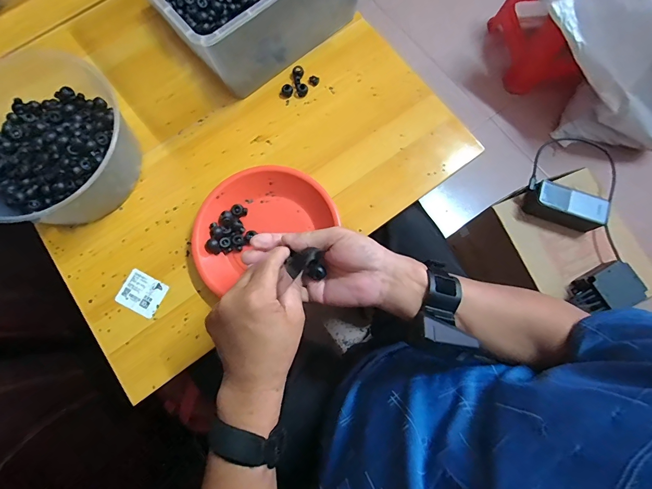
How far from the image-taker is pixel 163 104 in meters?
0.527

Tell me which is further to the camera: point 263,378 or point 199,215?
point 199,215

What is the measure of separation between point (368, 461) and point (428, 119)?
451 millimetres

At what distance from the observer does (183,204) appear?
1.620 ft

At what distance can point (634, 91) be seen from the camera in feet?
2.640

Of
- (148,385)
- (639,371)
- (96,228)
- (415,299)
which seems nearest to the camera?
(639,371)

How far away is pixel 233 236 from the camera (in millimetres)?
472

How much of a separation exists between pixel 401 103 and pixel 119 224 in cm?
45.8

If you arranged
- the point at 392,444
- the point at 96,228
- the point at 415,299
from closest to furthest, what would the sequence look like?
the point at 392,444
the point at 415,299
the point at 96,228

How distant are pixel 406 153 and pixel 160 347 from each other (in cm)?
44.0

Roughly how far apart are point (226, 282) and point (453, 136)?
38.7cm

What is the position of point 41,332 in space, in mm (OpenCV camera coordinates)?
(-455, 141, 544)

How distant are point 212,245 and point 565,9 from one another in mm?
962

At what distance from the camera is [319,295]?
1.206 feet

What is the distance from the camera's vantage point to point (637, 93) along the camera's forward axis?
0.807 m

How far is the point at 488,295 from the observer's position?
1.173 feet

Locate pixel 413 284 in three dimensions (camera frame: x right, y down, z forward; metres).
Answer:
(0.090, 0.041, 0.350)

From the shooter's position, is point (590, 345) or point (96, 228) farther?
point (96, 228)

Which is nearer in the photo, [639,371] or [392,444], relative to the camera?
[639,371]

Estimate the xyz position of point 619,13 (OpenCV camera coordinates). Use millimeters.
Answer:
(676, -533, 784)

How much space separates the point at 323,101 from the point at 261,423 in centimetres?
44.8

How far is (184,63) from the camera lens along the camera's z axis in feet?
1.751

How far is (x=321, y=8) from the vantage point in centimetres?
50.0
